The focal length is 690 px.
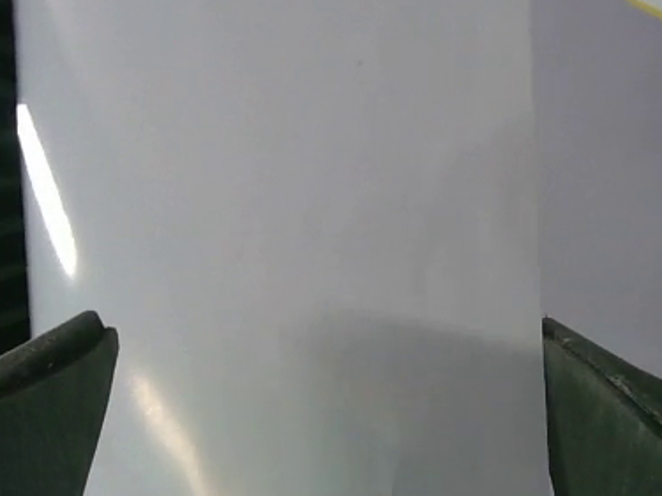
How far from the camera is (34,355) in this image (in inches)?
4.58

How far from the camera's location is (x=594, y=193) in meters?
0.749

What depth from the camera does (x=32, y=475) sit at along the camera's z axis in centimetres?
11.1

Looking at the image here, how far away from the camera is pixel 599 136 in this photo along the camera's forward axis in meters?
0.735

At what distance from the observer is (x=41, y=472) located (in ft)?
0.376

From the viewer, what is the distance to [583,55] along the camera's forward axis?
72.3 centimetres

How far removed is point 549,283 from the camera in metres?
0.788

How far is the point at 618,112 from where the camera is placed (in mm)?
723
